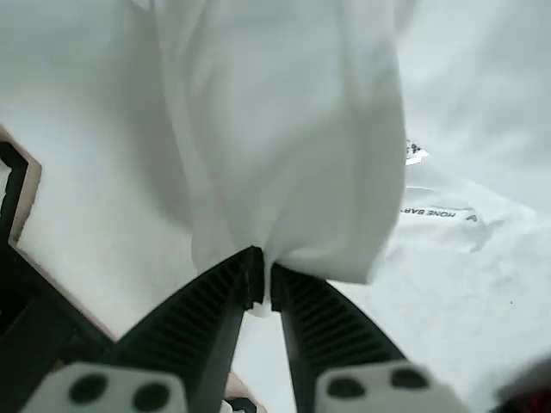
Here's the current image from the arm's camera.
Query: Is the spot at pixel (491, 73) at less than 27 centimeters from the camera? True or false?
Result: True.
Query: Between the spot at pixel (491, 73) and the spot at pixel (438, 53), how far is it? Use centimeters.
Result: Somewhere around 2.5 centimeters.
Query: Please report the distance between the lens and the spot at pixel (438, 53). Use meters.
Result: About 0.163 meters from the camera.
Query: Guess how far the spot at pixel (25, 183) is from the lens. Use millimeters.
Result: Roughly 202 millimeters.
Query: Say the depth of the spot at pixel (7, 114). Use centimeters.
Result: It's 18.4 centimeters away.
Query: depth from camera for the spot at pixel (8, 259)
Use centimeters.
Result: Estimated at 22.3 centimeters.
